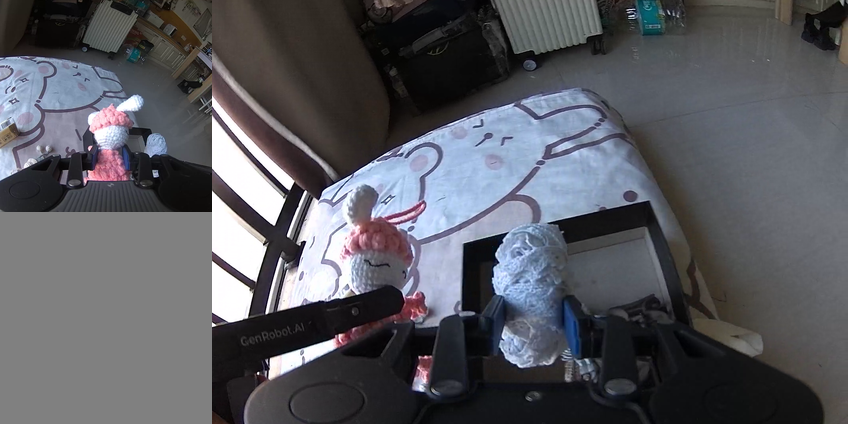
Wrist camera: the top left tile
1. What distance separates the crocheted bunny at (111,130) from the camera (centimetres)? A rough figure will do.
13 centimetres
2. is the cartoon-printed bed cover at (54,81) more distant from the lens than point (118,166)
yes
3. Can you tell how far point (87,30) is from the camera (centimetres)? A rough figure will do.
88 centimetres
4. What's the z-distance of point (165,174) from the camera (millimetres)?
64 millimetres
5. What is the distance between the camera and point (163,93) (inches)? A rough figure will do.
46 inches
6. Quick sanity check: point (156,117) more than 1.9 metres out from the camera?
no
